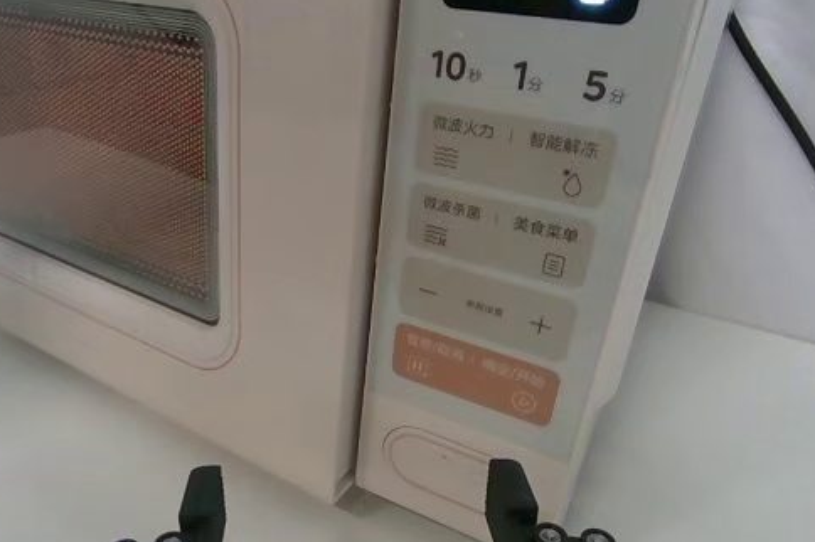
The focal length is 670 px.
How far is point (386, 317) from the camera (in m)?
0.244
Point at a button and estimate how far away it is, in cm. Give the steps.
Pixel: (524, 318)
Opposite edges: (401, 283), (570, 332)
Size in pixels = √((570 - 401)² + (332 - 283)²) = 176 px
Physical size ≈ 5.8 cm
Distance = focal length × physical size / size in pixels = 670 × 5.8 / 176 = 22.1 cm
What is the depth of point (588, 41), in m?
0.177
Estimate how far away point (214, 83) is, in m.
0.240
